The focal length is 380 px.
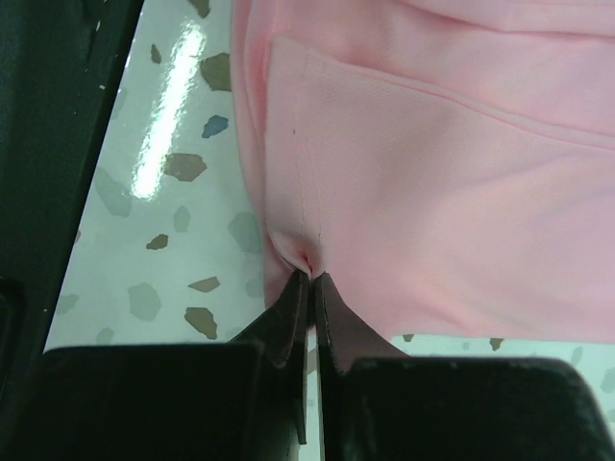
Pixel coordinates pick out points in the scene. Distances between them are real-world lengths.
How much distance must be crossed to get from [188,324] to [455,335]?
13.6cm

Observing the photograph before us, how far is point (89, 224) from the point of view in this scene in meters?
0.16

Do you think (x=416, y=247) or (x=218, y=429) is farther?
(x=416, y=247)

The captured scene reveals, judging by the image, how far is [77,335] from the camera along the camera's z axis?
6.73 inches

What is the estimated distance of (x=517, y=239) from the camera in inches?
7.30

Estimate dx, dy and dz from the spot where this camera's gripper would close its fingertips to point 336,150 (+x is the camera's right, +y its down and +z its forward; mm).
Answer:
(11, -55, 12)

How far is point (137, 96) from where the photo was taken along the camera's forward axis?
144 millimetres

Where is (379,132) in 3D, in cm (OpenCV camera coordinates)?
(2.7, -4.4, 16.1)

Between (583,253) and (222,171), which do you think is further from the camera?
(583,253)

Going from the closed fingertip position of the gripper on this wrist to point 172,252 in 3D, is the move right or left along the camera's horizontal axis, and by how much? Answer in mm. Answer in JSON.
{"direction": "left", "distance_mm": 61}

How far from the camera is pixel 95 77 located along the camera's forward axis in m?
0.14

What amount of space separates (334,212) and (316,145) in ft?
0.10

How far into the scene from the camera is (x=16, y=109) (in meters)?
0.14

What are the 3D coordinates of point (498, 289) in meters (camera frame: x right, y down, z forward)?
(0.094, 0.027, 0.193)

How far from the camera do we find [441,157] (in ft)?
0.54

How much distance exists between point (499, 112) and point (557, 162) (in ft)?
0.13

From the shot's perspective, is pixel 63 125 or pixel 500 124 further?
pixel 500 124

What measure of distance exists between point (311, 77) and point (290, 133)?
0.077ft

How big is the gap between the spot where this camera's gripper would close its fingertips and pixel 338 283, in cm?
3.2

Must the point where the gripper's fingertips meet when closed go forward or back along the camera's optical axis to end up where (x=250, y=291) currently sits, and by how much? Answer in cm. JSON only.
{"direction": "forward", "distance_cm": 2.8}

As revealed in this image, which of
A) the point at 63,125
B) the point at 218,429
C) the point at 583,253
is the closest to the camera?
the point at 218,429

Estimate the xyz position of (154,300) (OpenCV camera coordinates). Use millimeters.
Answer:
(-73, 29, 171)

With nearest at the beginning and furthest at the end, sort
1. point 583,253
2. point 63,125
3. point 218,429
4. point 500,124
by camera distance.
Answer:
point 218,429
point 63,125
point 500,124
point 583,253

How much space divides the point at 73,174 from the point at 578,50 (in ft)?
0.70

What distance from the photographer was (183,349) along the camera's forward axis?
3.4 centimetres

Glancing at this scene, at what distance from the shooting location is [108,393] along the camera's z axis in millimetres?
31

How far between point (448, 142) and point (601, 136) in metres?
0.07
